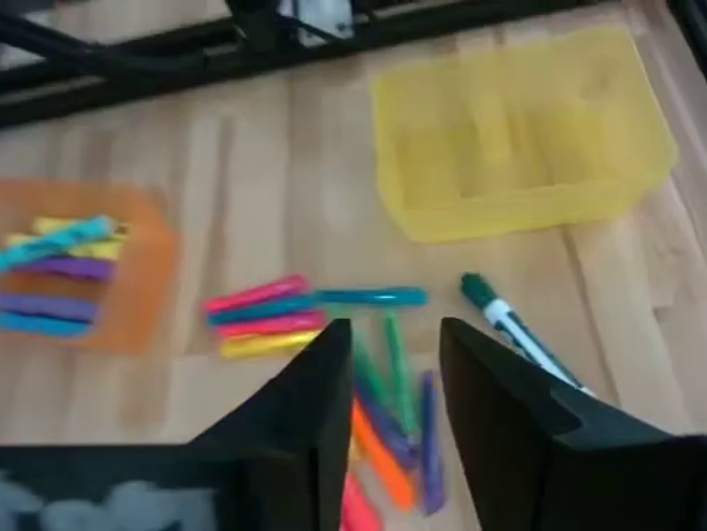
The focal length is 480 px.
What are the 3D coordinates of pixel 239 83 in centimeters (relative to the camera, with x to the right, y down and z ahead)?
(-11.6, -18.5, 48.5)

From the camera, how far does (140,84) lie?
1.586 ft

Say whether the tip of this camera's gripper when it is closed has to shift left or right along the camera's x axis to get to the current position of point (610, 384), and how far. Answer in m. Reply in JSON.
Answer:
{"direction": "right", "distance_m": 0.153}

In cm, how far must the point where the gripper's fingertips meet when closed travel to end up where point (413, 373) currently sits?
23.1

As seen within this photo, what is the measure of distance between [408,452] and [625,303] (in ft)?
0.579

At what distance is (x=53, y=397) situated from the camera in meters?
0.382

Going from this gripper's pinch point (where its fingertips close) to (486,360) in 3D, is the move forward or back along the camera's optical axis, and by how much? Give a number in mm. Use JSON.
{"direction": "back", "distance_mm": 25}

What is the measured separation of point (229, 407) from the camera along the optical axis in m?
0.350

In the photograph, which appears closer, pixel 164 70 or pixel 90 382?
pixel 90 382

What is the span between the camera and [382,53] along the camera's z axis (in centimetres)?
46.1

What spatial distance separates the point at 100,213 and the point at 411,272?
0.903ft

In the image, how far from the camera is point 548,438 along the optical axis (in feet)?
0.199

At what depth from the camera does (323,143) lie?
43.2cm

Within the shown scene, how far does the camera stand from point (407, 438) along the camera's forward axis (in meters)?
0.311

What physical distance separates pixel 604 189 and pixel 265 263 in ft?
0.832

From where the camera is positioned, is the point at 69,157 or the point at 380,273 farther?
the point at 69,157

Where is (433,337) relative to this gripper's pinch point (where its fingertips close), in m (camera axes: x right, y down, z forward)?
(0.045, 0.033, 0.230)

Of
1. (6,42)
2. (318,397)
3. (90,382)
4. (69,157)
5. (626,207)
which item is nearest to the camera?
(318,397)

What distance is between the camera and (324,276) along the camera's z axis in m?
0.376

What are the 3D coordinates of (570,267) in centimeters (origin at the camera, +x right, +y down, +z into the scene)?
(15.5, 0.2, 33.8)

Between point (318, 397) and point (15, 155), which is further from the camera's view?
point (15, 155)

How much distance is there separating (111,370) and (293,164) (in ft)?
0.747

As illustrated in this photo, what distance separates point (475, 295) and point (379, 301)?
6.9cm

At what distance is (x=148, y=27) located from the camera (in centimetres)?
54.8

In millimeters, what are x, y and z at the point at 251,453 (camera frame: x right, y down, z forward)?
(-8, 14, 36)

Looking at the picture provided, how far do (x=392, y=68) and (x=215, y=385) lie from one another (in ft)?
1.058

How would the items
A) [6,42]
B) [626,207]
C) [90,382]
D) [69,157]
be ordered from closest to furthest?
[626,207], [90,382], [6,42], [69,157]
